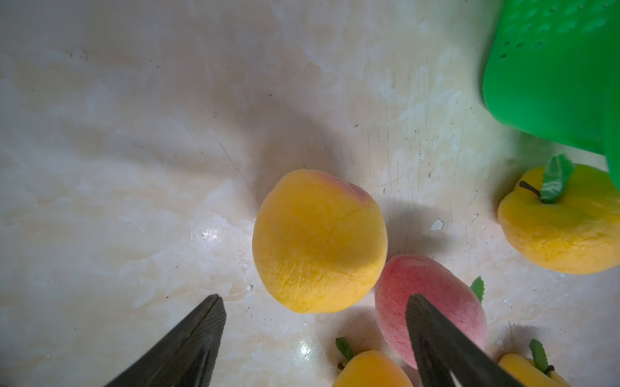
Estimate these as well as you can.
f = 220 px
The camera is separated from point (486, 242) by 0.21 m.
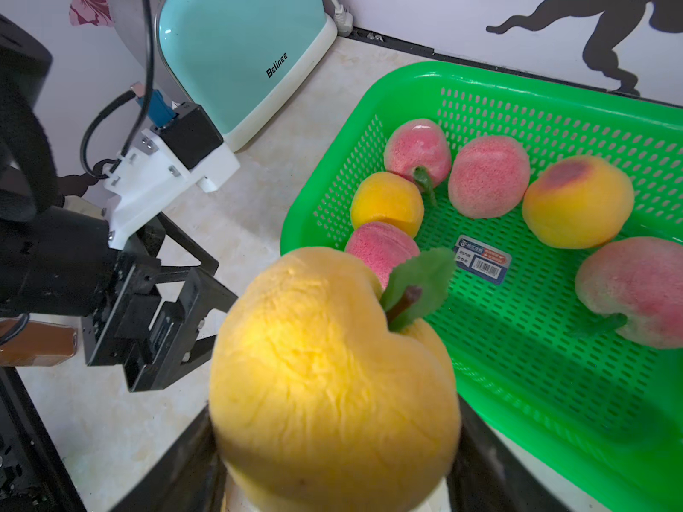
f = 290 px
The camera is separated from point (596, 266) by 0.24 m.
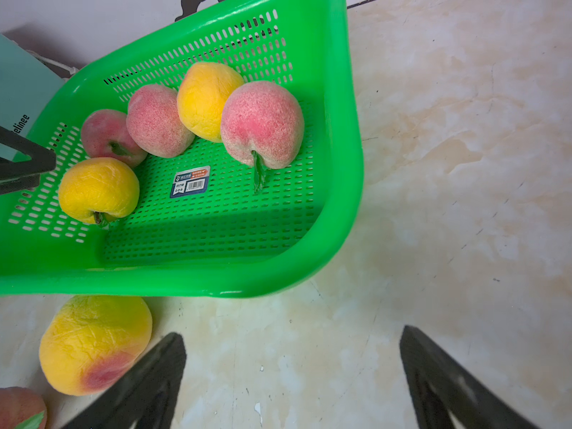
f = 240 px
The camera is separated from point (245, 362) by 0.21 m.
